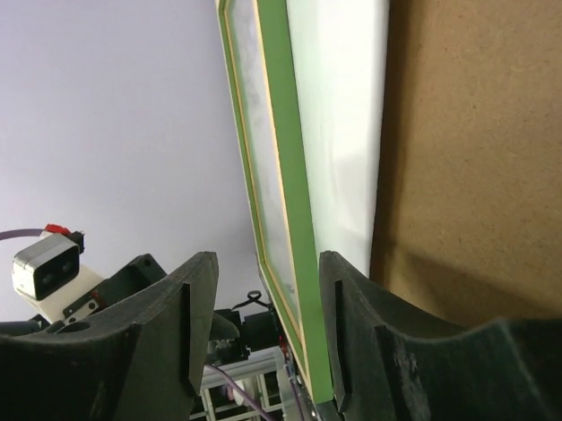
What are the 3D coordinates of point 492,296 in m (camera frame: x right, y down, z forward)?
(0.061, 0.025, 0.100)

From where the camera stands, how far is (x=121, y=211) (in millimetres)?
806

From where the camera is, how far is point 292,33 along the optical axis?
23.7cm

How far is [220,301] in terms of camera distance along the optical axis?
88.9 cm

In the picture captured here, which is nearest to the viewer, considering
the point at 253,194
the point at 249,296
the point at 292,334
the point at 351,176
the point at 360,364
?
the point at 360,364

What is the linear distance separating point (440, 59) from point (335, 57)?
0.256ft

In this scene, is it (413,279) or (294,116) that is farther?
(294,116)

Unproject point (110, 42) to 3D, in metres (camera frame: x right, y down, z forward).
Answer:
(-0.363, -0.358, 0.745)

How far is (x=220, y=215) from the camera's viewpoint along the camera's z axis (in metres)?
0.85

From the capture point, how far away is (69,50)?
28.85 inches

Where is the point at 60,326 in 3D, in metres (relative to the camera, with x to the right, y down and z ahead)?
(-0.182, 0.096, 0.287)

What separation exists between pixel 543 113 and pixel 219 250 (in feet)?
2.71

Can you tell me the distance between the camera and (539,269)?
0.08m

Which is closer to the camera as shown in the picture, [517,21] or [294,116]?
[517,21]

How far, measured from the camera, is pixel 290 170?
25.9 cm

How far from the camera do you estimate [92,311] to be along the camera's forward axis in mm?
309

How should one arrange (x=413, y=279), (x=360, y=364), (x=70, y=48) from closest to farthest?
(x=360, y=364) < (x=413, y=279) < (x=70, y=48)

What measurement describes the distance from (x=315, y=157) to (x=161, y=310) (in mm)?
173

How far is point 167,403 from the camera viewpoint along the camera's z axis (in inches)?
3.31

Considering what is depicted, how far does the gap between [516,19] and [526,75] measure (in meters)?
0.01

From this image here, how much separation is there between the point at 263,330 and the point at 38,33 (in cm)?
74.5

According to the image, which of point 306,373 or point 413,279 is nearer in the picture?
point 413,279

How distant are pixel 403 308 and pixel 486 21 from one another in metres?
0.07
